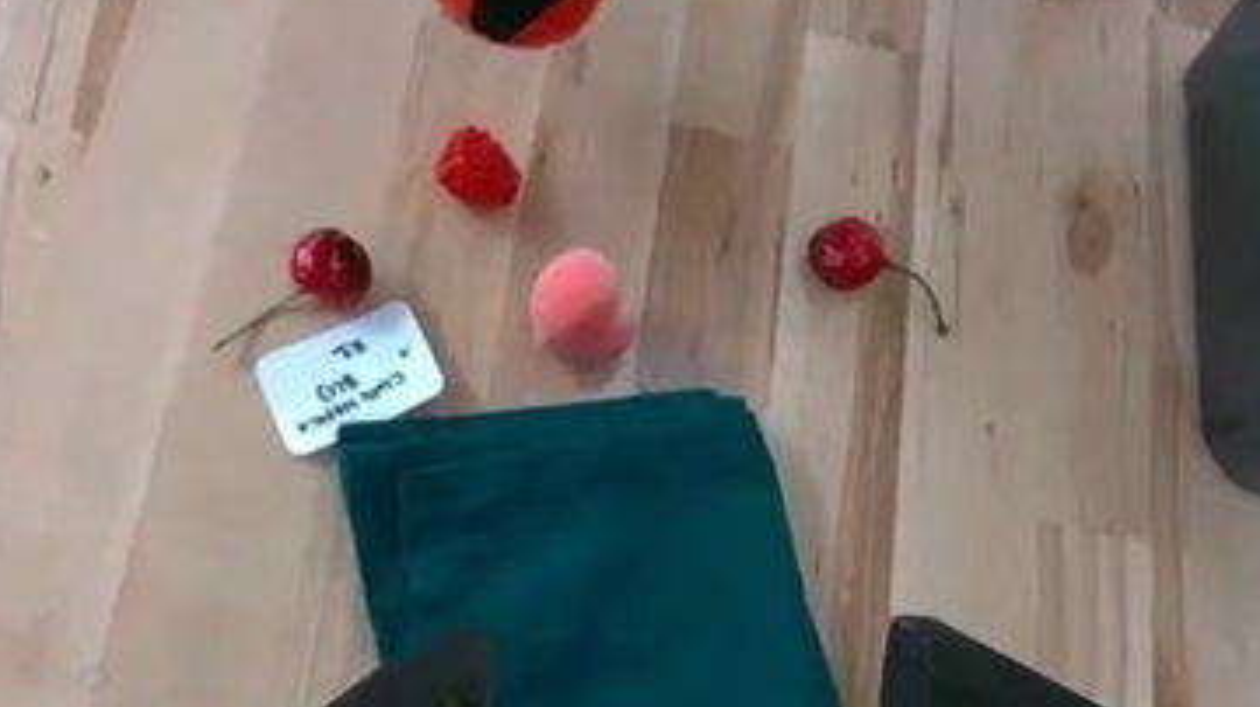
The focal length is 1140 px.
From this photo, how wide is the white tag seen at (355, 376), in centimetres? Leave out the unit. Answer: 3.1
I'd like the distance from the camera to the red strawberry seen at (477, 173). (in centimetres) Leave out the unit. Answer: 35.0
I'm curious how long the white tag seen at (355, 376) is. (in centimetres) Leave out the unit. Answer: 5.0
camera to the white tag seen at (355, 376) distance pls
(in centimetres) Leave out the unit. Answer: 34.0
